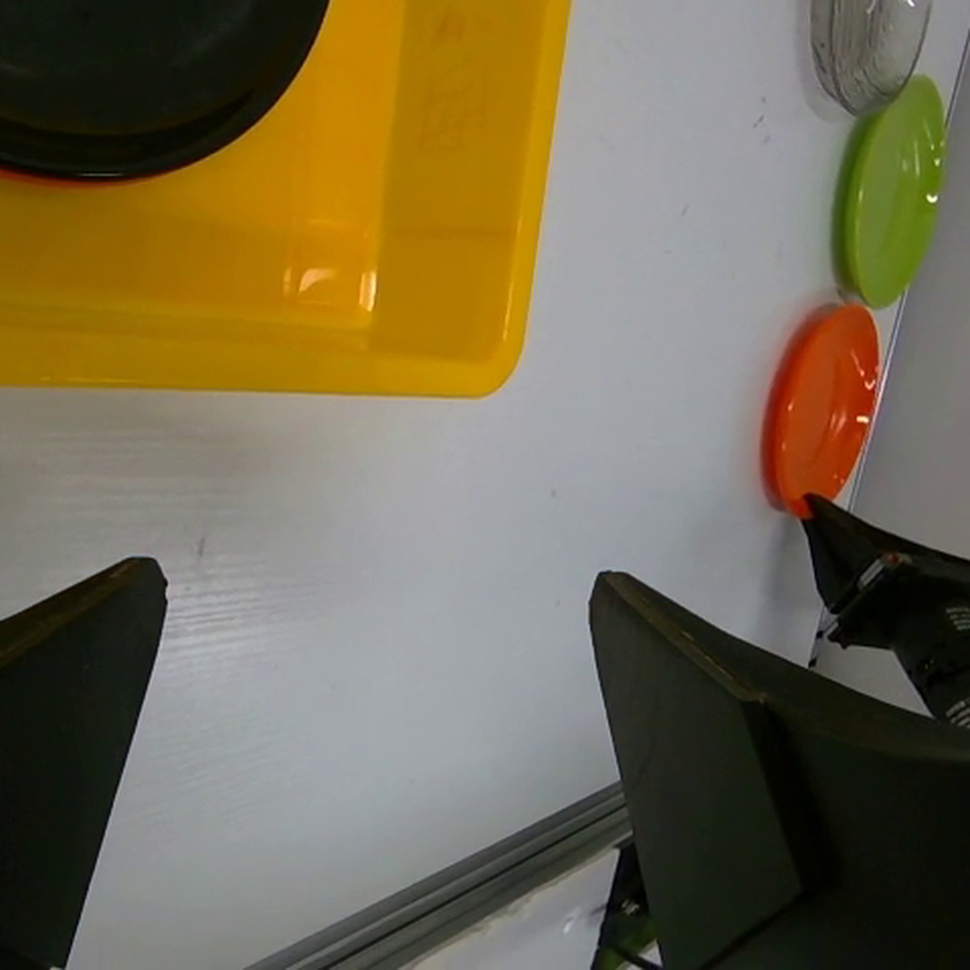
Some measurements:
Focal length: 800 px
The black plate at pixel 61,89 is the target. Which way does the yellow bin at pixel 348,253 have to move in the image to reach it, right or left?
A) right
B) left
B) left

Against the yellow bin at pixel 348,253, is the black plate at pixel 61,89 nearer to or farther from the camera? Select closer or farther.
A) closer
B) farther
A) closer

